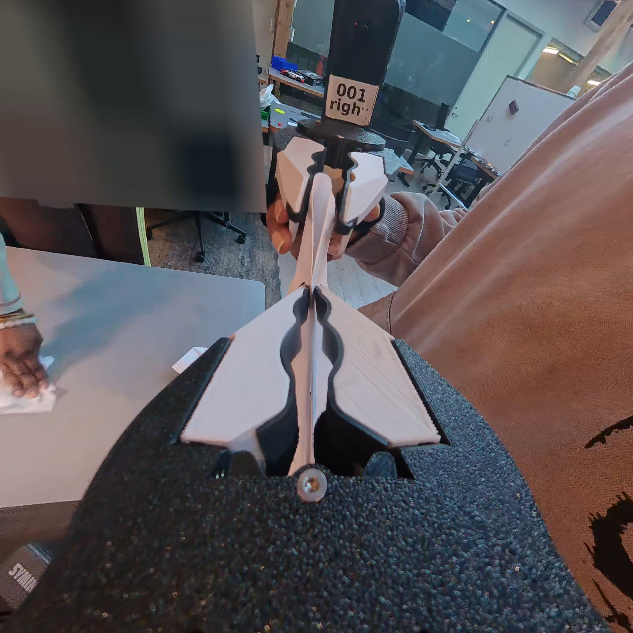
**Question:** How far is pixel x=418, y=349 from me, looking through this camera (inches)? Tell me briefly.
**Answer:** The range from the camera to pixel x=418, y=349 is 9.2 inches.

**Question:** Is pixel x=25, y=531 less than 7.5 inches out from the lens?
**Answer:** No

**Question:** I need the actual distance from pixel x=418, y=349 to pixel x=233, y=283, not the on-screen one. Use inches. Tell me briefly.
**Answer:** The distance of pixel x=418, y=349 from pixel x=233, y=283 is about 28.0 inches.

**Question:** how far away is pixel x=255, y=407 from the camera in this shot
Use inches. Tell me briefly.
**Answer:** The distance between the lens and pixel x=255, y=407 is 2.8 inches.

